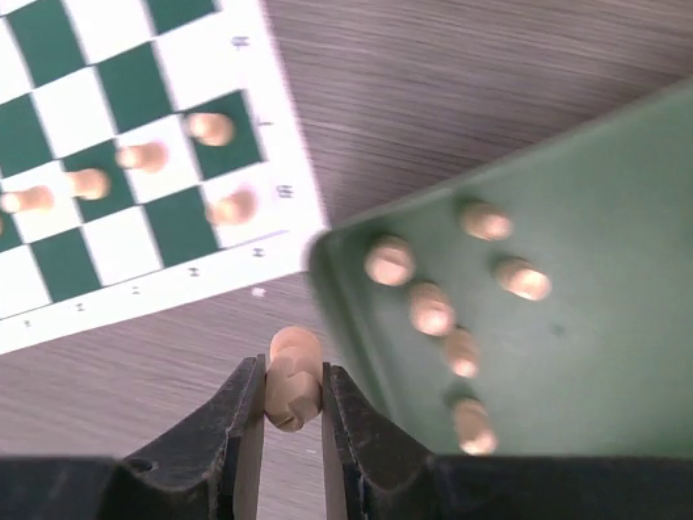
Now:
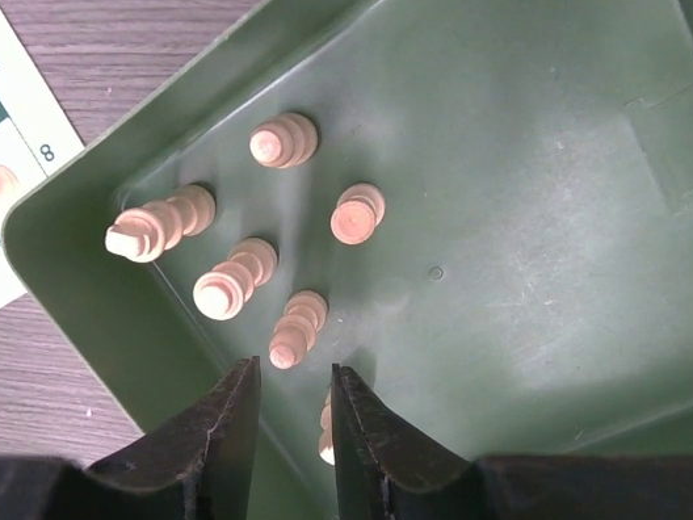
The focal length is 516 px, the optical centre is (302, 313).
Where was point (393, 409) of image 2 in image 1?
[500, 428]
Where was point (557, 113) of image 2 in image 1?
[662, 239]
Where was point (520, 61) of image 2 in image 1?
[644, 201]
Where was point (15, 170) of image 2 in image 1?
[259, 198]
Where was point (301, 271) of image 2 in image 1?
[458, 313]
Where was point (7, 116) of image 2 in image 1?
[262, 160]
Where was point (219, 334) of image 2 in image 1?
[381, 349]
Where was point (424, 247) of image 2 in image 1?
[553, 311]
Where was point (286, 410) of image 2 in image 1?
[416, 418]
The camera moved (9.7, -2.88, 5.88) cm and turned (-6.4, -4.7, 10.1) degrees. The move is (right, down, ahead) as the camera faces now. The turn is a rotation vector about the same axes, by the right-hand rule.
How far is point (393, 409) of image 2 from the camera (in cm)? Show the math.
Match in image 1: (500, 428)
Lens distortion: small
Corrected for the turn = (500, 428) rotated by (6.4, 4.7, -10.1) degrees = (559, 331)
Disparity in x = 559 - 393 = 166 px
Pixels from centre = 559 - 302 = 257 px
Depth = (focal length × move right - pixels from centre × move ahead) / disparity = (516 × 9.7 - 257 × 5.88) / 166 = (5005.2 - 1511.16) / 166 = 3494.04 / 166 = 21.0 cm
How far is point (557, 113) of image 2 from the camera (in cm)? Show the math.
Match in image 1: (662, 239)
Lens distortion: small
Corrected for the turn = (662, 239) rotated by (6.4, 4.7, -10.1) degrees = (715, 100)
Disparity in x = 715 - 557 = 158 px
Pixels from centre = 715 - 302 = 413 px
Depth = (focal length × move right - pixels from centre × move ahead) / disparity = (516 × 9.7 - 413 × 5.88) / 158 = (5005.2 - 2428.44) / 158 = 2576.76 / 158 = 16.3 cm
